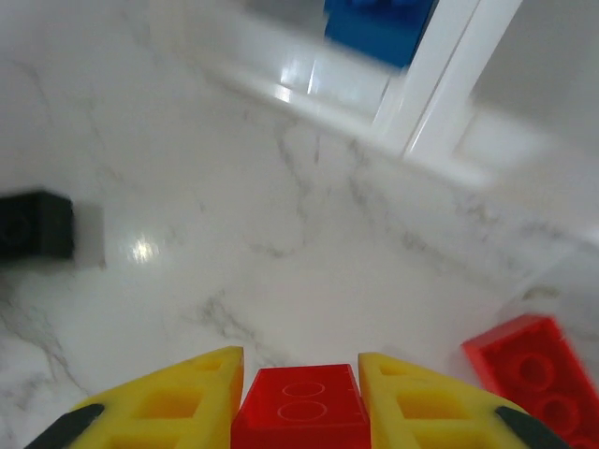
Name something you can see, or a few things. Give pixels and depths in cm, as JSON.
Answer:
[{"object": "red brick", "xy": [299, 412], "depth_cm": 9.5}]

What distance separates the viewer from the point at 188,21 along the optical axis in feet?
0.488

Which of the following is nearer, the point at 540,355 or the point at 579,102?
the point at 540,355

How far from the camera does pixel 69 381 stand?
171 millimetres

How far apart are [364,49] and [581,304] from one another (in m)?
0.144

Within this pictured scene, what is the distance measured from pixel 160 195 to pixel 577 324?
0.649 ft

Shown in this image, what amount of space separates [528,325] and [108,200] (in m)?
0.195

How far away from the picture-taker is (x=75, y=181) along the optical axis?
18.8 cm

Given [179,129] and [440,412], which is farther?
[179,129]

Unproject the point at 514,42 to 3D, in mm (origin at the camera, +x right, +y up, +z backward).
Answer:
(104, 90, -177)

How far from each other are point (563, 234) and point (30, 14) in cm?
30.1

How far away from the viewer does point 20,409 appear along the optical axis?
0.170 meters

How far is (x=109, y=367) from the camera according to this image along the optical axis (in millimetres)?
170

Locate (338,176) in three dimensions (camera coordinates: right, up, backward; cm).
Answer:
(1.9, 2.4, -17.6)

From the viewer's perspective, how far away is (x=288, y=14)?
191 millimetres

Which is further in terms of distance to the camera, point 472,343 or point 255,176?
point 255,176

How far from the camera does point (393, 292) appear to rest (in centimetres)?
16.4

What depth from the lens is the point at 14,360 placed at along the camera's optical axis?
0.573 feet
